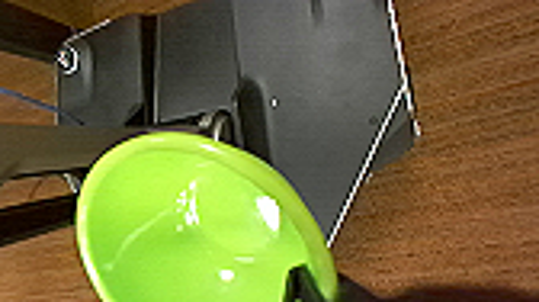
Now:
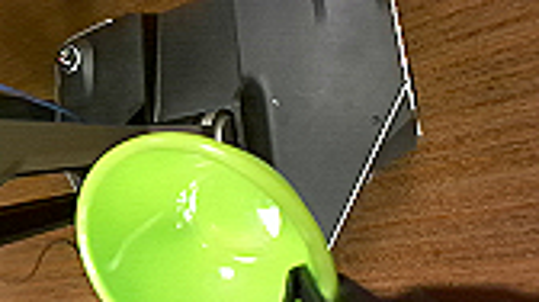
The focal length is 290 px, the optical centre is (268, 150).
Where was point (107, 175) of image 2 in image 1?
on the gripper
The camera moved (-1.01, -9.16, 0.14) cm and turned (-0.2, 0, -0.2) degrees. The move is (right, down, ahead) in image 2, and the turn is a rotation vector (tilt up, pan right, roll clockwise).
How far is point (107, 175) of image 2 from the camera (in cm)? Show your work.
In image 1: it moves with the camera, so can't triangulate
Estimated depth ≈ 13.9 cm
